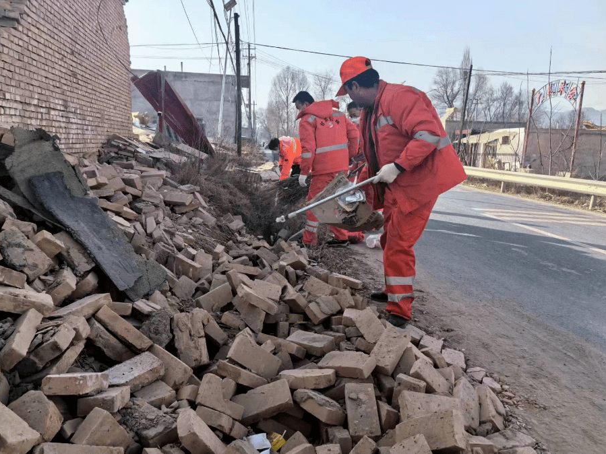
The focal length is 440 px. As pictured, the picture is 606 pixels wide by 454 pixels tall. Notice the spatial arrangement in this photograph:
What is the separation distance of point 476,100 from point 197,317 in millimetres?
43741

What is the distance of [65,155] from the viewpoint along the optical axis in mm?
4721

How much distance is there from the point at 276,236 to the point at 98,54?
523 cm

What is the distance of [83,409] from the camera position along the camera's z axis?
1.97 meters

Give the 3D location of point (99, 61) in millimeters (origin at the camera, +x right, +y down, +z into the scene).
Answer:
(-3966, -3225, 8560)

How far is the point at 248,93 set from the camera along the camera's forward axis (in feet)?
128

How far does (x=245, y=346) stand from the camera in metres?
2.61

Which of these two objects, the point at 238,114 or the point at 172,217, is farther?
the point at 238,114

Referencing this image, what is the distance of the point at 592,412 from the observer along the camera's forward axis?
2593 mm

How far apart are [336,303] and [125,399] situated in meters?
1.76

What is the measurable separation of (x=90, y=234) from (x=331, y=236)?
4.18 metres

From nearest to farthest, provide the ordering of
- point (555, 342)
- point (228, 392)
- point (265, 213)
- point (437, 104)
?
point (228, 392), point (555, 342), point (265, 213), point (437, 104)

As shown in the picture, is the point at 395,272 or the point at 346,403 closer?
the point at 346,403

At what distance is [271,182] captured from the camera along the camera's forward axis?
8562mm

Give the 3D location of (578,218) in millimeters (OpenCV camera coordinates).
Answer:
(5853, -179, 9332)

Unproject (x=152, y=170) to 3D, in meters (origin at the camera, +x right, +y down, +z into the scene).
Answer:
(-2.41, -0.91, 7.02)

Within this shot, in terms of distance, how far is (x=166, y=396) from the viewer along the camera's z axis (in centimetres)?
221

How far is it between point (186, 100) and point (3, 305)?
4497 cm

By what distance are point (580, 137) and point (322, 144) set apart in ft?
72.4

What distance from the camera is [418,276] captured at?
5.24 m

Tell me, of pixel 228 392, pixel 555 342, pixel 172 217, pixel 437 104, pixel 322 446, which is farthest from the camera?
pixel 437 104

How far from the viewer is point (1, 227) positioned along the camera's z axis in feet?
9.39

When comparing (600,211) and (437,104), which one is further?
(437,104)
